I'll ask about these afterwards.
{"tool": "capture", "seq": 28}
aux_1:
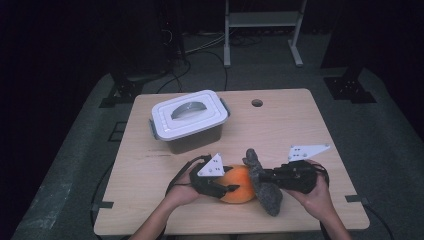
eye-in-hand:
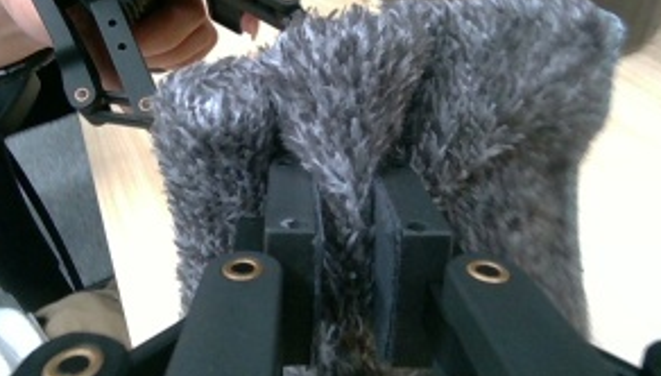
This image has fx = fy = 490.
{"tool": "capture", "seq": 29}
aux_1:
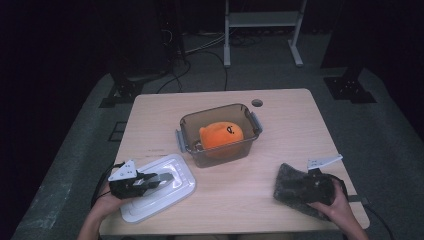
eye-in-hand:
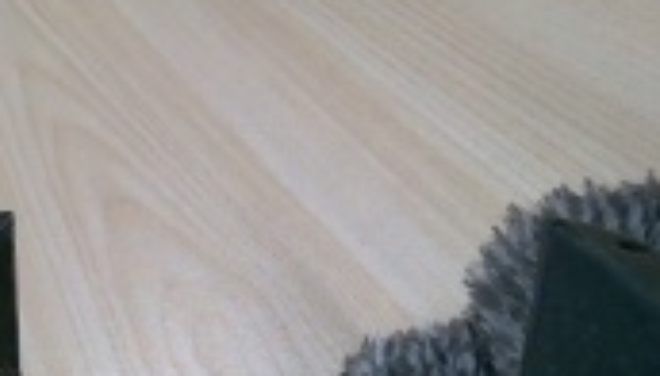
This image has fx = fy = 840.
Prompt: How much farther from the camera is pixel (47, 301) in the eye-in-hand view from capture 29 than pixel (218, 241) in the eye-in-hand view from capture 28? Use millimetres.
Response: 114 mm

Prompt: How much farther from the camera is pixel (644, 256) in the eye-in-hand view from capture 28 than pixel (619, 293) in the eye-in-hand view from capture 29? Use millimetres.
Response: 154 mm

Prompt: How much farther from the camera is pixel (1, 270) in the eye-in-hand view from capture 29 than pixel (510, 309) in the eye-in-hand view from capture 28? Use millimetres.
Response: 26 mm

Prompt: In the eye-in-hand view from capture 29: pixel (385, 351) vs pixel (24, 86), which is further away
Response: pixel (24, 86)

